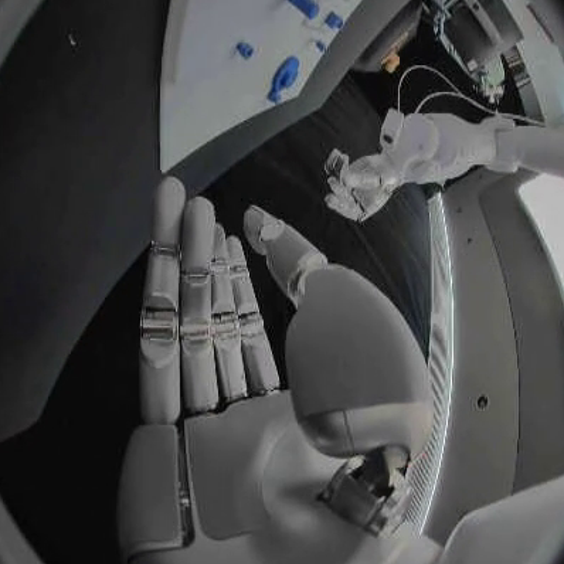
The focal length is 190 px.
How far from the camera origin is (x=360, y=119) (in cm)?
175.5

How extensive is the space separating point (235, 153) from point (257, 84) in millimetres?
157

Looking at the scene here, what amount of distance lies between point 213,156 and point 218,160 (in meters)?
0.032

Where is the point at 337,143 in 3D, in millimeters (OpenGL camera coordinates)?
(447, 881, -1328)

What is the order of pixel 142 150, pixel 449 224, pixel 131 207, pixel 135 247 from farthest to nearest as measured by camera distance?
pixel 449 224 → pixel 135 247 → pixel 131 207 → pixel 142 150

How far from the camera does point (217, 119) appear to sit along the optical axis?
0.728 ft

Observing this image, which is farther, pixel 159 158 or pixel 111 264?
pixel 111 264

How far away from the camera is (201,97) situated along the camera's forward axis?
0.535 feet

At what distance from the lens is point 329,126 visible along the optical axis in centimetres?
132.7

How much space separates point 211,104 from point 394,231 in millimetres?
1741

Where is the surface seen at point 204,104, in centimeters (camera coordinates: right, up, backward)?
(-9.1, 16.9, -17.6)

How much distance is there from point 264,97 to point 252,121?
55mm

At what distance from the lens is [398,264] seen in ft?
4.727

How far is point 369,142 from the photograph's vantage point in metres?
1.702

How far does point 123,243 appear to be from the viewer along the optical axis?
240 millimetres

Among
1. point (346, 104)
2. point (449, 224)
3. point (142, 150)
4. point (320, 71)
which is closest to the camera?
point (142, 150)

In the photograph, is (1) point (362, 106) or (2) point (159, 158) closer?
(2) point (159, 158)

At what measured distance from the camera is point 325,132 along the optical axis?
50.05 inches

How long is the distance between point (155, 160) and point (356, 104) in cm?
253.8

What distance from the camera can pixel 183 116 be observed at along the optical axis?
0.163m

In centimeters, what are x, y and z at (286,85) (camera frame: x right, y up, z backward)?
(0.9, 26.8, -25.8)

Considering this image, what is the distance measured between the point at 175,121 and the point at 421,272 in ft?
7.202

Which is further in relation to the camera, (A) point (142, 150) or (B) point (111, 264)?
(B) point (111, 264)
